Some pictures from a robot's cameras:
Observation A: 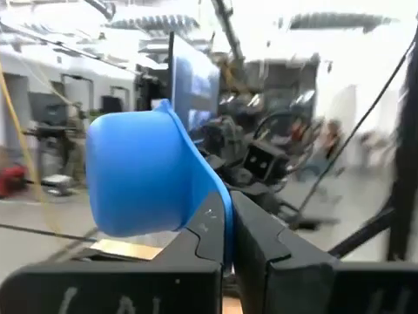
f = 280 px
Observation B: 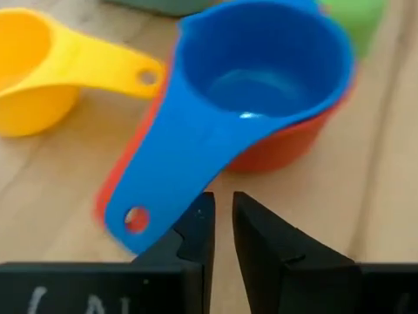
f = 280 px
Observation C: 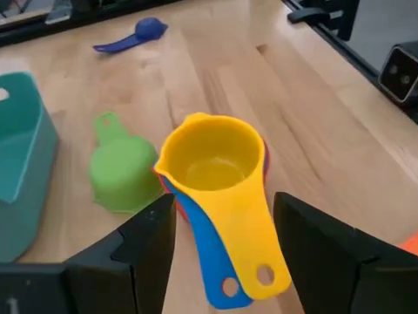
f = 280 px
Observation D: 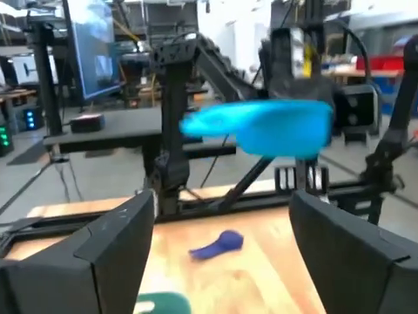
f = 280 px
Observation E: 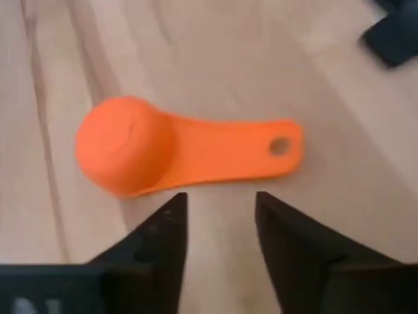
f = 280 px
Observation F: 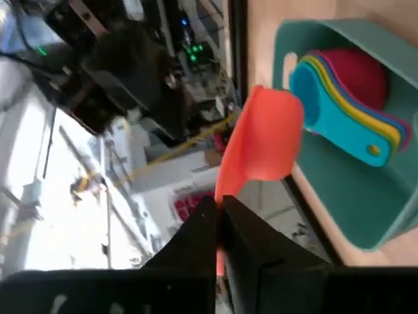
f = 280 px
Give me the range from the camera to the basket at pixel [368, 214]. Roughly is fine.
0.3m.
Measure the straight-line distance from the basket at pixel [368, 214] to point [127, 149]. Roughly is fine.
I'd say 5.2m.
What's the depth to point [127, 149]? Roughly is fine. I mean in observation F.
I'd say 5.1m.
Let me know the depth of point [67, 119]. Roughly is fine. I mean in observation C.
Depth: 0.4m.
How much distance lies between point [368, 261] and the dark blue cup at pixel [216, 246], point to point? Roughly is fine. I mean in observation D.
About 0.5m apart.
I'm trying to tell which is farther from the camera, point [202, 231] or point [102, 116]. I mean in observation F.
My answer is point [102, 116].
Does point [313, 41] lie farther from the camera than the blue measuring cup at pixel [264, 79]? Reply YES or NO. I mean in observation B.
NO.
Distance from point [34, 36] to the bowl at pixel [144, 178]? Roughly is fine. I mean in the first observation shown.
Looks like 5.4m.
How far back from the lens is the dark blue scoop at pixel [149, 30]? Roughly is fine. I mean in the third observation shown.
I'd estimate 0.5m.
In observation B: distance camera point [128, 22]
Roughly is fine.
0.2m.
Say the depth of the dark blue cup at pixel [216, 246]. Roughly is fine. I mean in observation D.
Looks like 0.6m.
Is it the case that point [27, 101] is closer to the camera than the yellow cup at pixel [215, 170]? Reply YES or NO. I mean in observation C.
NO.
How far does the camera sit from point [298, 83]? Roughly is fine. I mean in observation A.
Approximately 4.4m.
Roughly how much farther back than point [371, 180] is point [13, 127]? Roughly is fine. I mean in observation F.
Point [13, 127] is 3.0m farther back.
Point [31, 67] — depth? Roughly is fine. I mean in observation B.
Depth: 0.2m.
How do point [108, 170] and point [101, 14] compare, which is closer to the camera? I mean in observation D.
Point [101, 14] is closer to the camera.
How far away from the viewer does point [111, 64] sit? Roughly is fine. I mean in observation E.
Somewhere near 0.2m.
